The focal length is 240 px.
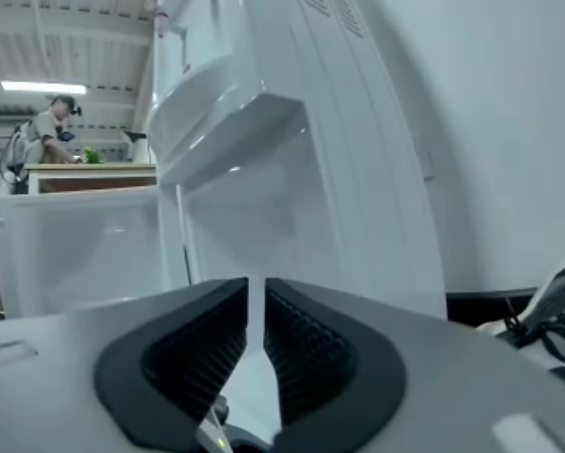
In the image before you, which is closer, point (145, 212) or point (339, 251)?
point (339, 251)

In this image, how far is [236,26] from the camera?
0.15 meters

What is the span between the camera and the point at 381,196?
0.23 metres

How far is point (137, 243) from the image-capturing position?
1.187ft

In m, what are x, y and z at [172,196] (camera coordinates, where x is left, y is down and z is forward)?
(0.178, -0.043, 0.368)

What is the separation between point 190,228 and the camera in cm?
37.2

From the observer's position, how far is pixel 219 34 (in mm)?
220

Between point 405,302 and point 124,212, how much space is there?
15.95 inches

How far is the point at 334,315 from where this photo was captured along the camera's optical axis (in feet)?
0.28

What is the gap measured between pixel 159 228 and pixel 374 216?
31.9 cm

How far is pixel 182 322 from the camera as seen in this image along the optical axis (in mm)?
77

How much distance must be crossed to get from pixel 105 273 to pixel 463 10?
2.717ft

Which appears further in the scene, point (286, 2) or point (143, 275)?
point (143, 275)

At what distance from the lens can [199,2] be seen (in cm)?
25.0

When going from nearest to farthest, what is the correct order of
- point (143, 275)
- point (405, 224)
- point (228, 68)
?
1. point (228, 68)
2. point (405, 224)
3. point (143, 275)

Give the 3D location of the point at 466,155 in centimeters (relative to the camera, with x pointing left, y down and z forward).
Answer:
(-36.2, -12.0, 40.0)

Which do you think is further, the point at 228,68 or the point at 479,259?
the point at 479,259

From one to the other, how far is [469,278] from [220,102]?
0.55 meters

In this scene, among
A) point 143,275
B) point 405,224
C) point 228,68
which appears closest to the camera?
point 228,68

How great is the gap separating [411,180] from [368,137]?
10.8 cm

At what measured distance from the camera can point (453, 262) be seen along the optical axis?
464 mm

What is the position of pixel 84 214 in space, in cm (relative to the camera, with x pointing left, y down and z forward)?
(30.8, -0.3, 31.4)

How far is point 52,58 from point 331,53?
3621 mm
